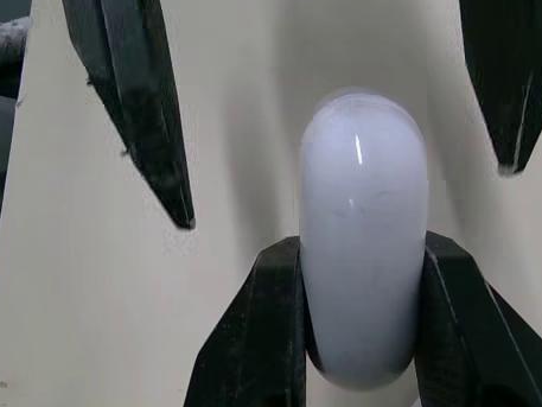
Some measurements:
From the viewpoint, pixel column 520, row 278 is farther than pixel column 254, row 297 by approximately 10cm.
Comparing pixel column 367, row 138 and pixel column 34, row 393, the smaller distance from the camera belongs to pixel column 367, row 138.
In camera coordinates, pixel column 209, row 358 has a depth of 7cm.
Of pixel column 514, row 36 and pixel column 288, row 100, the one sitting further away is pixel column 288, row 100.
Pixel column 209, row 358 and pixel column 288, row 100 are 15cm apart.
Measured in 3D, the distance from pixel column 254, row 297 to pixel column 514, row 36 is 7cm.
